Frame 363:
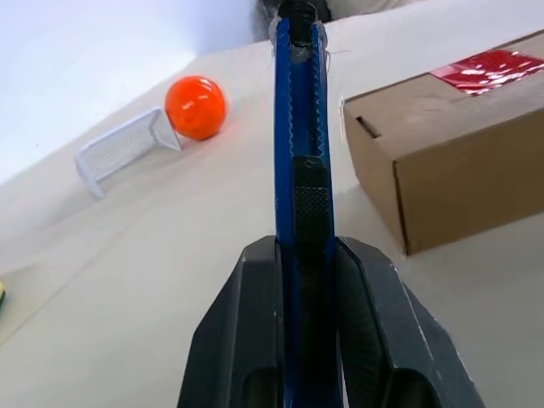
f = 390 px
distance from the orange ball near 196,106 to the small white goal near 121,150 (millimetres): 95
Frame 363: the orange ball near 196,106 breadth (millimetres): 66
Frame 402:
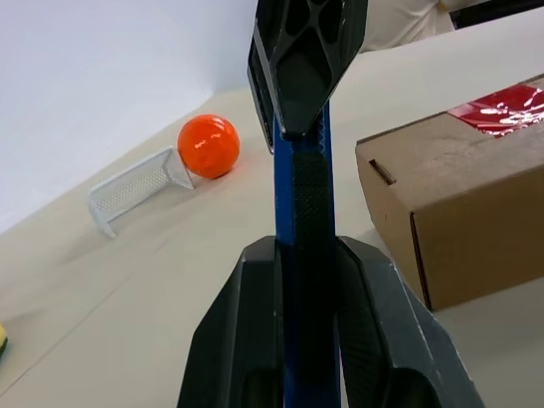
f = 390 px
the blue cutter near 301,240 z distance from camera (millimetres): 85
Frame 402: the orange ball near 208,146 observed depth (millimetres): 421
